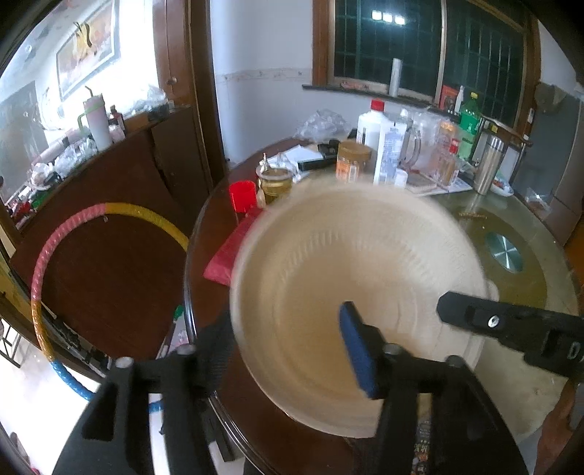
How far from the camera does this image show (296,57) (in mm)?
1170

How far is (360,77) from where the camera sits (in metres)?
1.274

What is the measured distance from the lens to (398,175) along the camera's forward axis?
409 mm

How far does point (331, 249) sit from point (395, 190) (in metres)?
0.059

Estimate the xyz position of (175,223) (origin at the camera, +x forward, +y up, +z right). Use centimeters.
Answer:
(112.5, 12.9, -62.6)

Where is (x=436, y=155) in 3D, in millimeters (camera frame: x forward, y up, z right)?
(474, 247, 397)

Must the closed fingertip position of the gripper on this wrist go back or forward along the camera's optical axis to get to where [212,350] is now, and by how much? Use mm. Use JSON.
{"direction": "back", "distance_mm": 54}

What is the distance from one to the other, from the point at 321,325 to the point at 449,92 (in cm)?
188.3

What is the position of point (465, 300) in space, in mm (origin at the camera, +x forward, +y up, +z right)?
(93, -29, 97)

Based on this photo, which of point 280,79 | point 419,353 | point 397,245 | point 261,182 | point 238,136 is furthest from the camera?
point 238,136

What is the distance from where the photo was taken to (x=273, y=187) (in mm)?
417

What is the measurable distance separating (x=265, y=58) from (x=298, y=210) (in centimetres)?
174.3

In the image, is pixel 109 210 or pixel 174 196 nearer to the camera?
pixel 109 210

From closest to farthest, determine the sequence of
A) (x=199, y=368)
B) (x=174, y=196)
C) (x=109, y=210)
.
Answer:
(x=199, y=368), (x=109, y=210), (x=174, y=196)

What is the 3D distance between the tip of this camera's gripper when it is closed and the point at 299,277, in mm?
19

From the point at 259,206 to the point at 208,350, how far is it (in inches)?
15.80

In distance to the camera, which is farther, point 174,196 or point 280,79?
point 280,79

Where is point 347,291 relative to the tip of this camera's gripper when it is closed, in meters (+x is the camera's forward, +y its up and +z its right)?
(0.015, 0.005, 0.039)

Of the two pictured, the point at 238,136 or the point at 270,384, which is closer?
the point at 270,384

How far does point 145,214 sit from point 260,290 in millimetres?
930

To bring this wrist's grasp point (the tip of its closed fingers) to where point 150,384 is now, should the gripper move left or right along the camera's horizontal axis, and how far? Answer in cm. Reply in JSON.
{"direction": "left", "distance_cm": 5.1}

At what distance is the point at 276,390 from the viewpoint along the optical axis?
0.090 metres

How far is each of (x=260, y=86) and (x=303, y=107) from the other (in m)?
0.379

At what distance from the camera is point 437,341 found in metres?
0.112

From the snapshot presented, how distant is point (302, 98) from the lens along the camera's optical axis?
4.554ft

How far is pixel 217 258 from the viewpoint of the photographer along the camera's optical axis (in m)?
0.333

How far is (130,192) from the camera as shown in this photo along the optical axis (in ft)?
2.658
